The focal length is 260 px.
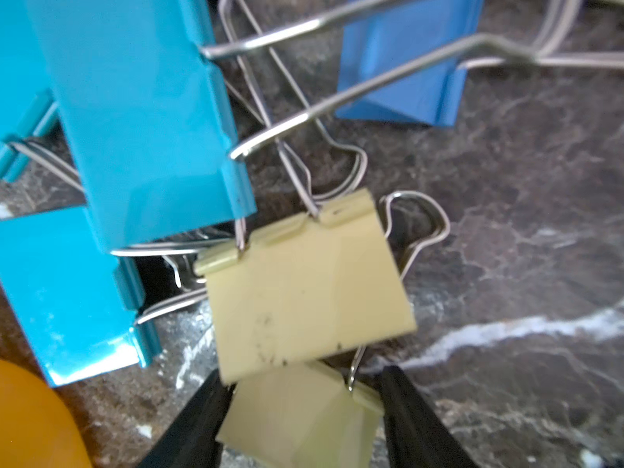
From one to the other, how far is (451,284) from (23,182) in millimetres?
155

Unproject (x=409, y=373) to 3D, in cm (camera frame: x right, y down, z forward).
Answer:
(3.6, 4.8, 9.9)

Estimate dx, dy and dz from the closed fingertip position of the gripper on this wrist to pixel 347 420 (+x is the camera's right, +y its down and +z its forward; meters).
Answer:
(0.015, 0.006, -0.009)

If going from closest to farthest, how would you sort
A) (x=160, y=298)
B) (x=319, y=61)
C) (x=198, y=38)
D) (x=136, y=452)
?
1. (x=198, y=38)
2. (x=319, y=61)
3. (x=160, y=298)
4. (x=136, y=452)

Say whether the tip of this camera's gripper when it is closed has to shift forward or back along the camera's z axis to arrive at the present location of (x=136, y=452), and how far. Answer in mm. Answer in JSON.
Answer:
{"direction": "forward", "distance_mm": 23}

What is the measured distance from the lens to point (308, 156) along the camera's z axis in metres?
0.083

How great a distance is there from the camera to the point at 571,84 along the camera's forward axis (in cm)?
7.5

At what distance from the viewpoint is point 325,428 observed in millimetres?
83

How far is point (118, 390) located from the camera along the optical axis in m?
0.110

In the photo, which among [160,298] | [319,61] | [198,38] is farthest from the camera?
[160,298]

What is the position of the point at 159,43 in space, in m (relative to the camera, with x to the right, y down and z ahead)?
(-0.032, -0.038, 0.054)

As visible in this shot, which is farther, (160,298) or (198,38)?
(160,298)

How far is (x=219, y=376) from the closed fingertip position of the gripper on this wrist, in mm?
29

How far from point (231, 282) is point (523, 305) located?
0.311ft

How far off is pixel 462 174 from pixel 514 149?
0.050 ft

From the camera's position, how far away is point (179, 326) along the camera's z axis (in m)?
0.100

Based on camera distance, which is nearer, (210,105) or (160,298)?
(210,105)

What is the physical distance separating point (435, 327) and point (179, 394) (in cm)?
10.5

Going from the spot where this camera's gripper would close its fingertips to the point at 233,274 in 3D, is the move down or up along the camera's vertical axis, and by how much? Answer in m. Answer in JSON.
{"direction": "up", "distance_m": 0.041}

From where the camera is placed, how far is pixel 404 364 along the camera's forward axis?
0.098 m

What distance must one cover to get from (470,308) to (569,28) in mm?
77

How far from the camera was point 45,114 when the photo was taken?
0.071 m

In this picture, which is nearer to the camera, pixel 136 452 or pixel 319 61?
pixel 319 61

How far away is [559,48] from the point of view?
2.88 inches

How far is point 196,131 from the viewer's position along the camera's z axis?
0.057 meters

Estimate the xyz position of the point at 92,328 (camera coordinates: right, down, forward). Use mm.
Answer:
(-69, 28, 78)

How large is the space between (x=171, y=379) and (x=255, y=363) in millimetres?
66
